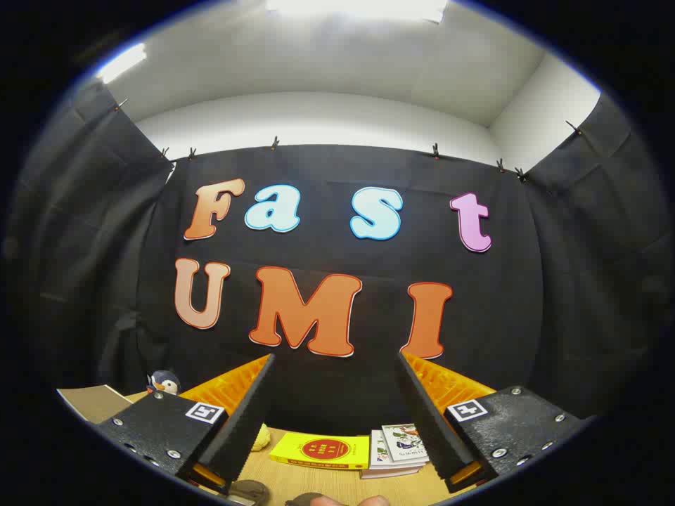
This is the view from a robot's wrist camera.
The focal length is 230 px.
How far off is the spot at <297, 102> from whoever took this picture? Report lengths in centimetres.
=> approx. 155.9 centimetres
I need to know: is the spot at <419, 157> nearer the camera than the penguin toy at pixel <164, 383> is?
=> nope
What's the z-distance of the spot at <360, 286> from the camera? Report lengths in centimetres.
=> approx. 77.3 centimetres
